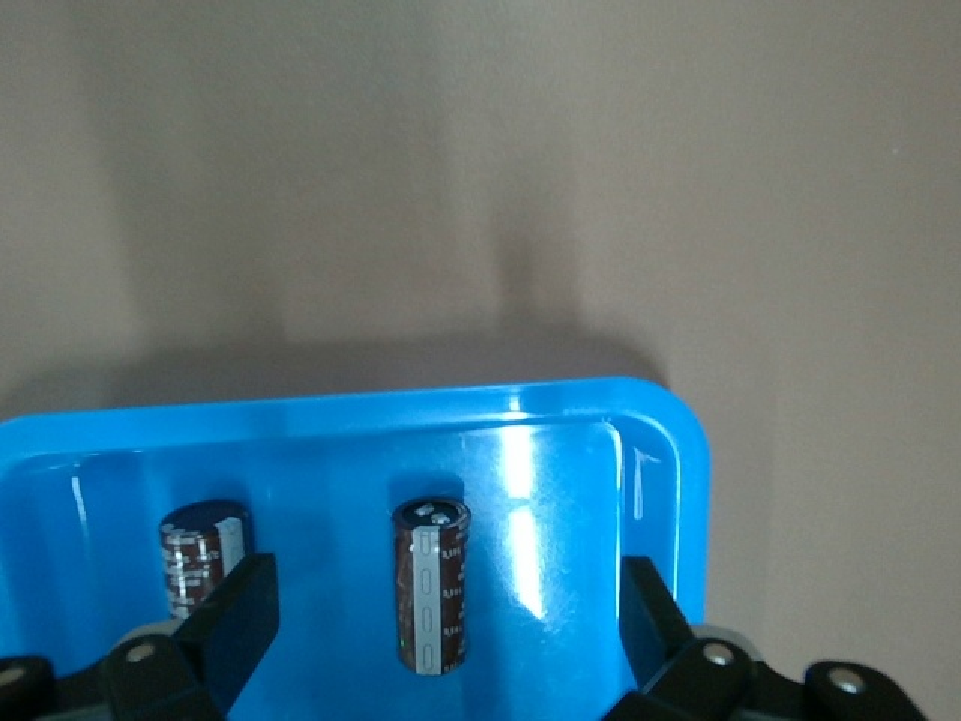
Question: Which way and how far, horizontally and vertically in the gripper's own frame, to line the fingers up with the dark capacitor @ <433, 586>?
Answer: Left 0.3 inches; down 0.8 inches

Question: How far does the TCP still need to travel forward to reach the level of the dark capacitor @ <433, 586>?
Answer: 1.8 inches

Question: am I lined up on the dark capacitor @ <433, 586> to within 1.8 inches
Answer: Yes

